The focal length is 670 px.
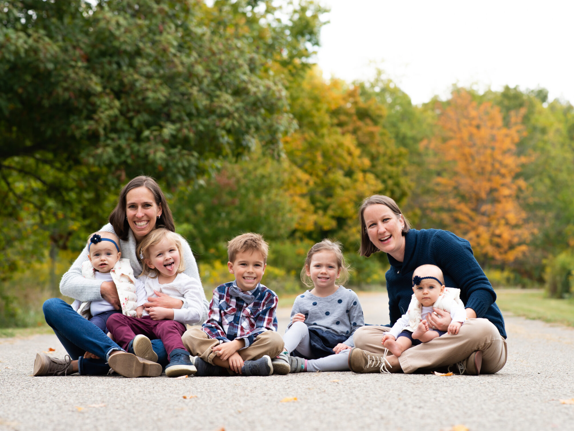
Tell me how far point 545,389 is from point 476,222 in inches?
1427

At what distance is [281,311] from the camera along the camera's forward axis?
16330mm

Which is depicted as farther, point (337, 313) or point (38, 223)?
point (38, 223)

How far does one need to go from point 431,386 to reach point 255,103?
8784mm

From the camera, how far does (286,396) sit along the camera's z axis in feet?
12.3

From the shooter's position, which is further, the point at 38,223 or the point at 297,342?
the point at 38,223

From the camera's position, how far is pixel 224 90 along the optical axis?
38.8 feet

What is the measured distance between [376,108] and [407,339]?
32871 millimetres

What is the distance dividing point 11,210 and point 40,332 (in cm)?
388

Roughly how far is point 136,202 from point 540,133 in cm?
4606

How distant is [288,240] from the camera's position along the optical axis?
105ft

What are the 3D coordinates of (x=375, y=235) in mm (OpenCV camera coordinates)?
(697, 156, 5248)

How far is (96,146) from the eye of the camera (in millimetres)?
11006

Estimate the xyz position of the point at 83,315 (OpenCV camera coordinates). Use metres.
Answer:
(-1.60, 0.78, 5.20)

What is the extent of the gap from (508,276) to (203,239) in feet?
80.6

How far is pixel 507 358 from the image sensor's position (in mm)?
6513

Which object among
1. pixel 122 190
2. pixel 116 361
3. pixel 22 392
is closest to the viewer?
pixel 22 392

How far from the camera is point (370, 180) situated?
35.0 metres

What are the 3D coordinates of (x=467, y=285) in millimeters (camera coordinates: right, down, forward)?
(1361, 530, 5061)

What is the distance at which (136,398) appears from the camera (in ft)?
12.1

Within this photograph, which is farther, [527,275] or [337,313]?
[527,275]

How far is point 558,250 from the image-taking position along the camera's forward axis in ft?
130

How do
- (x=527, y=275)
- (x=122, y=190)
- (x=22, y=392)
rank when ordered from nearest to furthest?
(x=22, y=392), (x=122, y=190), (x=527, y=275)
